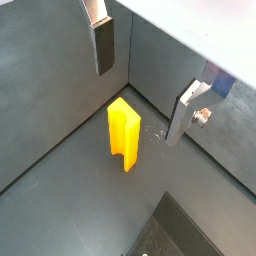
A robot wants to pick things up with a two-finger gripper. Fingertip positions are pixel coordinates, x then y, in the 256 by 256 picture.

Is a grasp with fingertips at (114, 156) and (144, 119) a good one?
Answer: Yes

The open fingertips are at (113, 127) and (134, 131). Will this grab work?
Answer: No

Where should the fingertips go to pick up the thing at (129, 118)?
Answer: [[98, 123], [149, 135]]

